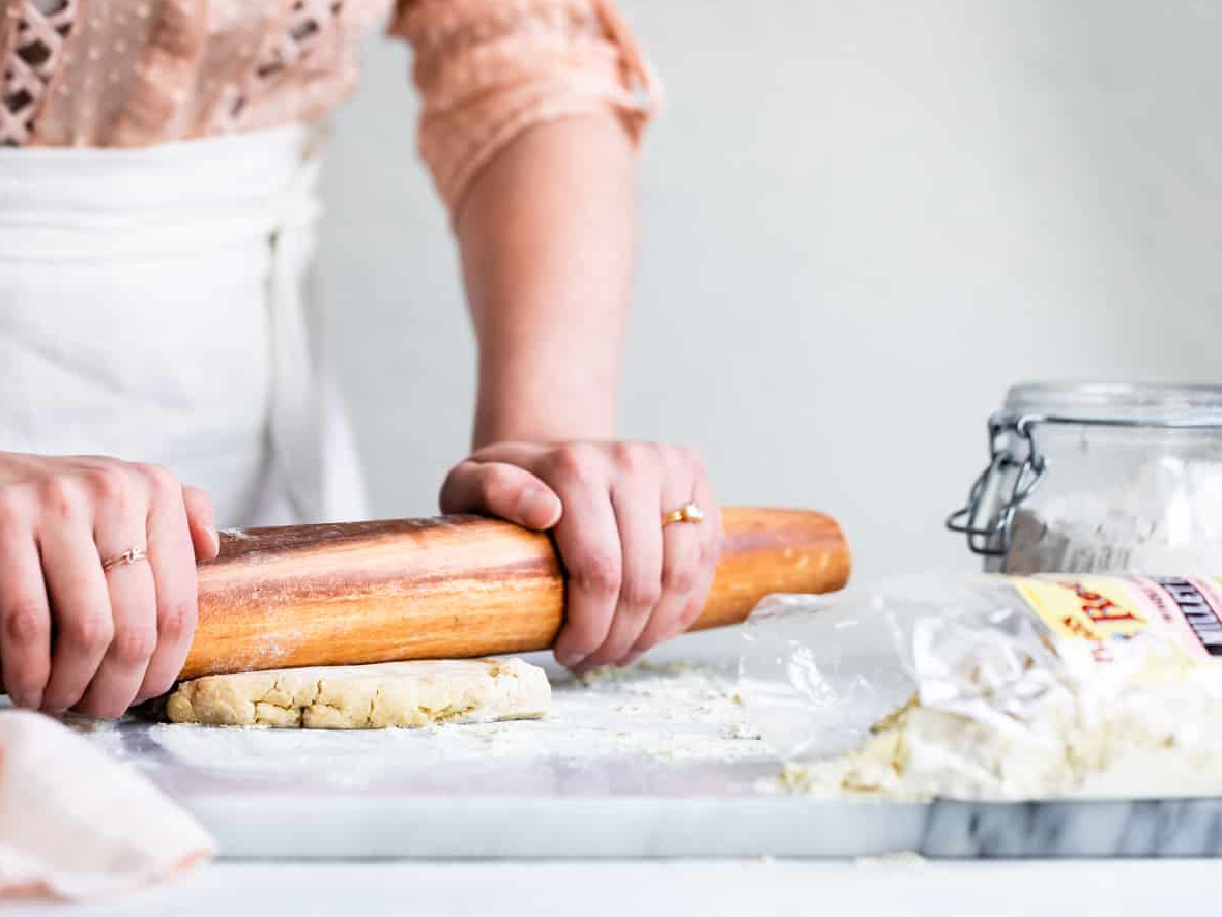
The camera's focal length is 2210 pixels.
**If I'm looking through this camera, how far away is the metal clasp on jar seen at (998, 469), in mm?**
about 1106 mm

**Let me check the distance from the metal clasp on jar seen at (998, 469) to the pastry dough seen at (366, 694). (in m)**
about 0.357 m

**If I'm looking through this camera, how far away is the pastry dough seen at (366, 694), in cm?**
about 94.9 cm

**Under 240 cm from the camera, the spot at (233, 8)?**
yes

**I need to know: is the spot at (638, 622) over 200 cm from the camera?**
no

